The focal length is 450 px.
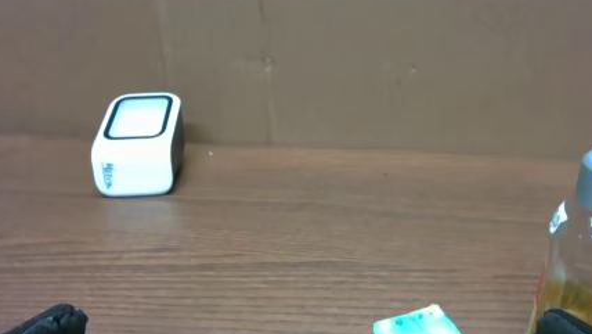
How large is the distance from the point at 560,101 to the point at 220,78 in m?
0.45

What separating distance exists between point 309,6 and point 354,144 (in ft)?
0.64

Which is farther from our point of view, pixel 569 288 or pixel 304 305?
pixel 304 305

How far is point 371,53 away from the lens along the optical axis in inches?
22.46

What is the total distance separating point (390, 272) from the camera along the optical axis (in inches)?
15.30

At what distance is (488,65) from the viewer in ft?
1.79

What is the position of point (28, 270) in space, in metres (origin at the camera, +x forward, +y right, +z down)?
(0.416, -0.241, 0.094)

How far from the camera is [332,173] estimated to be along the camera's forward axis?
0.56 metres

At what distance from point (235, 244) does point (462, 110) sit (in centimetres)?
34.2

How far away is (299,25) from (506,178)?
0.32 m

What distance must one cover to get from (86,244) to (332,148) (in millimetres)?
334

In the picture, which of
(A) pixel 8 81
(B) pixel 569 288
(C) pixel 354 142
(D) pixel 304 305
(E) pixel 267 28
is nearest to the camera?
(B) pixel 569 288

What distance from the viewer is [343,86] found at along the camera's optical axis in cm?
59.7

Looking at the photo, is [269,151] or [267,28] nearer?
[267,28]

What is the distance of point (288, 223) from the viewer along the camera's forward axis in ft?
1.53

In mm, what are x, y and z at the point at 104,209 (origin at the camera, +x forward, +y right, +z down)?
(511, -213, 48)

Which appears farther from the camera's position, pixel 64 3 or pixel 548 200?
pixel 64 3

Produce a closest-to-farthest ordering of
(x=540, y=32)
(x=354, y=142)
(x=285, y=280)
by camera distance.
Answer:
(x=285, y=280)
(x=540, y=32)
(x=354, y=142)

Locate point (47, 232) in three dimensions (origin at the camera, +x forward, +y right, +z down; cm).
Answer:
(47.5, -25.5, 6.7)

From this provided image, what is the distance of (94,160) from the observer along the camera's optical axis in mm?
518

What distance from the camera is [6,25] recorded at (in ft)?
2.20

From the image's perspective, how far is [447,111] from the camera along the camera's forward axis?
58.0 cm

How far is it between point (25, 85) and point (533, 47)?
724 mm
